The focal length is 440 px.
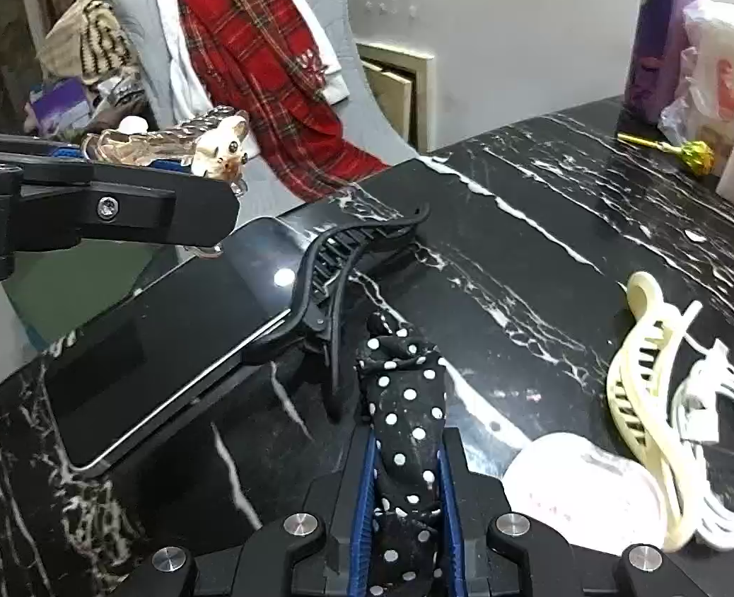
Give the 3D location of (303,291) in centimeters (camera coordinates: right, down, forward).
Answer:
(-2.2, -0.2, 15.1)

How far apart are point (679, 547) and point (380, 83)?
938 mm

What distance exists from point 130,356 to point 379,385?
11.7cm

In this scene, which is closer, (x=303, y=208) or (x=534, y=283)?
(x=534, y=283)

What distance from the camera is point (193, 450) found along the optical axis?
14.2 cm

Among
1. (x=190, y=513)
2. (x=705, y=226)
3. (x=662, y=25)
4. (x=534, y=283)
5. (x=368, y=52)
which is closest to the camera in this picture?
(x=190, y=513)

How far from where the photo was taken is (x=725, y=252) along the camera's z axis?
0.625 ft

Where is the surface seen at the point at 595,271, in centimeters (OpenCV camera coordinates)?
(10.7, -1.4, 18.6)

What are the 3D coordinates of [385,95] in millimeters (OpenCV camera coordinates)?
(33, -434, 863)

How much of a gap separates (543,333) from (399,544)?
106 mm

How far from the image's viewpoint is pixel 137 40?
55.8 cm

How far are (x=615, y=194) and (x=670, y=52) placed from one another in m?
0.172

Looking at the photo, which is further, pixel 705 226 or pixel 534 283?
pixel 705 226

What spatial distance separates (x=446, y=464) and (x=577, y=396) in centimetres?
7.3

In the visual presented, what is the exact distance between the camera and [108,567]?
0.362ft

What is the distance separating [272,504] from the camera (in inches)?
4.98

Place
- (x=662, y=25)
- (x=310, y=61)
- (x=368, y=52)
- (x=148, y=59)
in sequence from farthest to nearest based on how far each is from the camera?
1. (x=368, y=52)
2. (x=310, y=61)
3. (x=148, y=59)
4. (x=662, y=25)

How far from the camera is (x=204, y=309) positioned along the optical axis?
0.181 m

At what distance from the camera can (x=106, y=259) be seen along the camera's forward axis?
102.5cm

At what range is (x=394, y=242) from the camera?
193 millimetres

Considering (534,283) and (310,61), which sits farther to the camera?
(310,61)

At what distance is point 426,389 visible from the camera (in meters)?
0.114

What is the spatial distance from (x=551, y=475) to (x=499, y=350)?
5.7 centimetres
